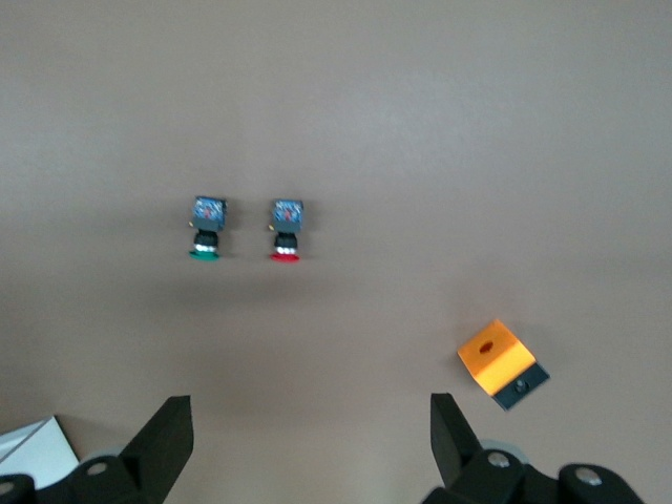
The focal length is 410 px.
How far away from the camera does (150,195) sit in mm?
519

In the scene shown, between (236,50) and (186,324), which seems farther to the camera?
(186,324)

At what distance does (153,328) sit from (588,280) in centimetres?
59.5

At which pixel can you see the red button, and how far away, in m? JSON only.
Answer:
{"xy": [285, 229], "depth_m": 0.501}

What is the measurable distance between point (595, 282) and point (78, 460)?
2.564 ft

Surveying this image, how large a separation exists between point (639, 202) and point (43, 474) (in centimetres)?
86.2

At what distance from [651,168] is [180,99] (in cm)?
59.6

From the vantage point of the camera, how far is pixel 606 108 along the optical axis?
494 mm

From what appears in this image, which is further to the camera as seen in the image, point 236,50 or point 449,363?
point 449,363

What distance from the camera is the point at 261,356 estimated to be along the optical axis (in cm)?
56.8

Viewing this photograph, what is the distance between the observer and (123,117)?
0.498 meters

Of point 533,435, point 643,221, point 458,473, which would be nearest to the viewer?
point 458,473

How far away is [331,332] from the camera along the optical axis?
560mm

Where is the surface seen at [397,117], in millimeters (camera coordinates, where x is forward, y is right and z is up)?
(497, 72, 167)

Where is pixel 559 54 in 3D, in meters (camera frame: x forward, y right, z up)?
(0.481, 0.264, 0.239)

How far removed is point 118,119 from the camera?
0.498 m

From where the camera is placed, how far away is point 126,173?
513 mm

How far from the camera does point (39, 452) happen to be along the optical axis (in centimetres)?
54.4
